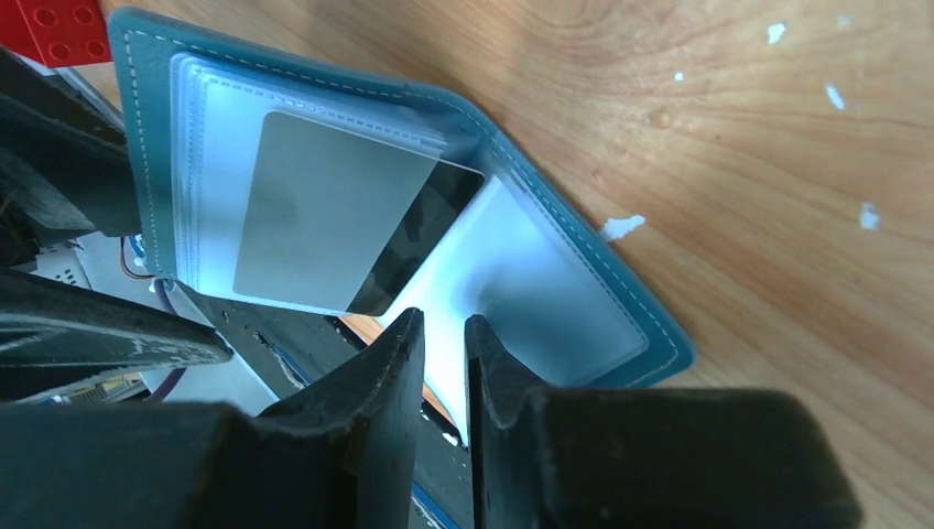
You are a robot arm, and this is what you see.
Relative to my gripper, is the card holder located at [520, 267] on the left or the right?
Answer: right
